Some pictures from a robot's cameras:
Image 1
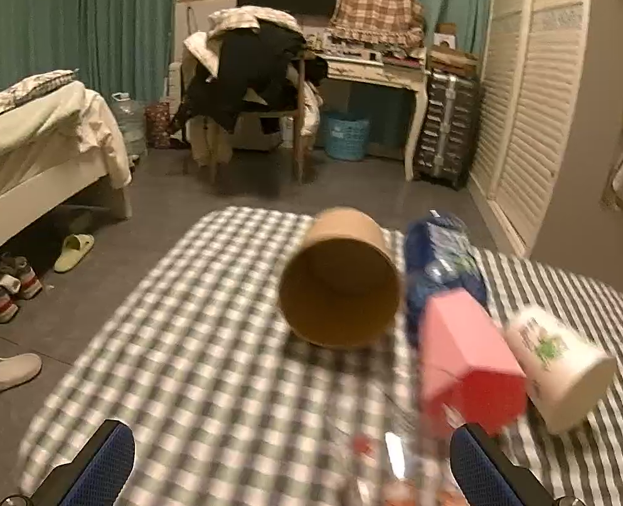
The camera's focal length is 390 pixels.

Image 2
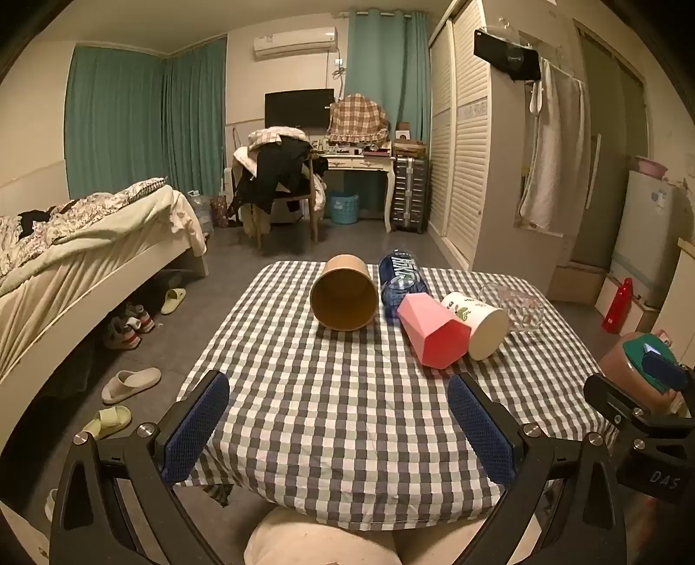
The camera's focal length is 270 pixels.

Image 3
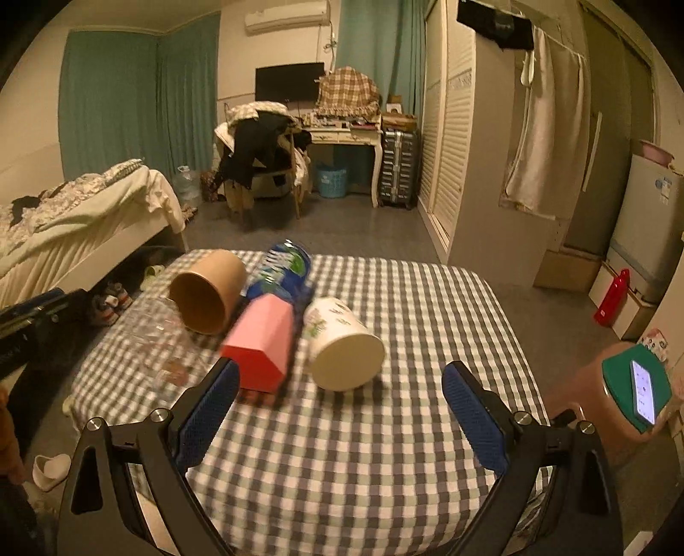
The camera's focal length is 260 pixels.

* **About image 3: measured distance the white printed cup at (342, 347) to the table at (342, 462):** 0.10 m
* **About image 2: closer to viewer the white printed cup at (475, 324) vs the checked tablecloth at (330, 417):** The checked tablecloth
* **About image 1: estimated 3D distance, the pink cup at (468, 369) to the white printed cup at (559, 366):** 0.08 m
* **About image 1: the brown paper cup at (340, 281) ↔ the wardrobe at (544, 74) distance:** 1.61 m
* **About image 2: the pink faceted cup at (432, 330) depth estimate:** 0.27 m
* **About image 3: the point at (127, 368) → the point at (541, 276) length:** 1.82 m
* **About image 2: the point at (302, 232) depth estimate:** 2.38 m
